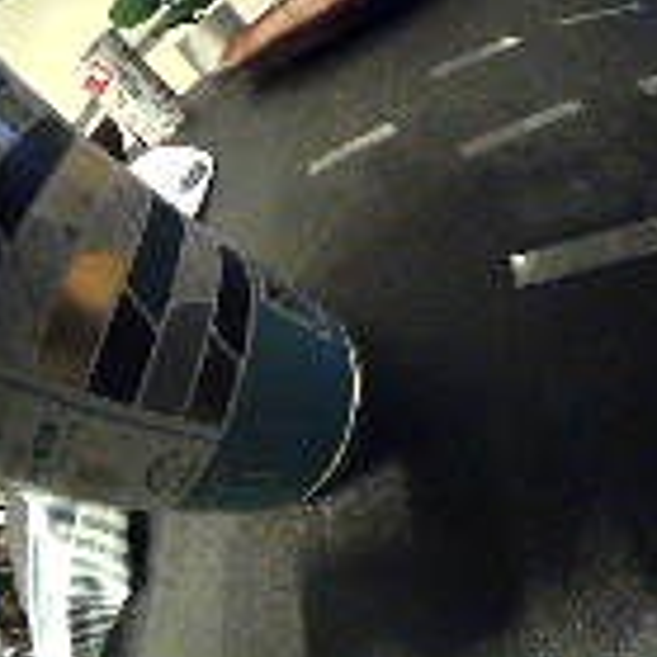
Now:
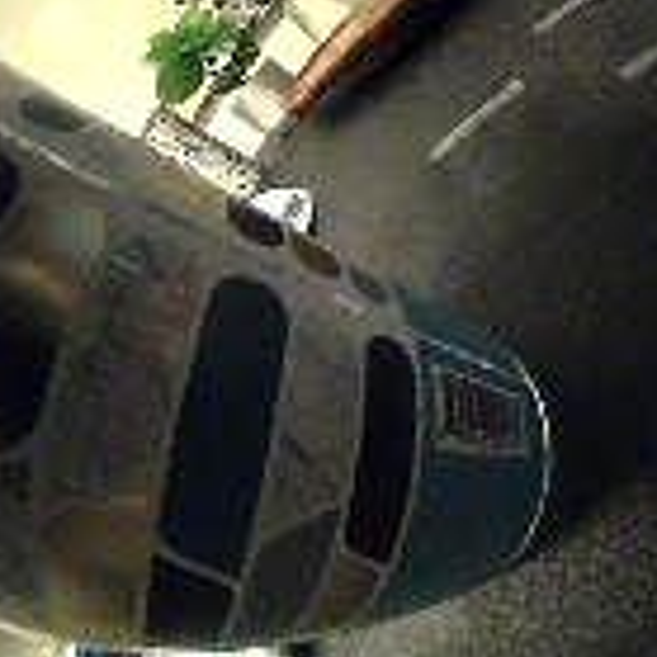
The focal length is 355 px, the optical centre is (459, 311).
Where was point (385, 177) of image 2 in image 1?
[278, 167]
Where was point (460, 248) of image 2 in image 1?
[308, 256]
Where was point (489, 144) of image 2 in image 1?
[357, 168]
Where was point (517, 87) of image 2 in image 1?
[399, 119]
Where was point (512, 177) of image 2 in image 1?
[361, 206]
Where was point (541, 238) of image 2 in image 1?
[360, 267]
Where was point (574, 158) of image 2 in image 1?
[406, 205]
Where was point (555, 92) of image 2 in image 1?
[422, 136]
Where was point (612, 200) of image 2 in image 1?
[415, 251]
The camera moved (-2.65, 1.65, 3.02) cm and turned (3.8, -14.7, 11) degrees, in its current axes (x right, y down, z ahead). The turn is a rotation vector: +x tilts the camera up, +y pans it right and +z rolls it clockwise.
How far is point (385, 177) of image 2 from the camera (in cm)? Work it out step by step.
In image 1: (278, 167)
Lens distortion: too large to triangulate
Estimated depth: about 16.9 cm
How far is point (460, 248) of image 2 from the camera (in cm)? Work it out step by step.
In image 1: (308, 256)
Lens distortion: too large to triangulate
Estimated depth: about 11.4 cm
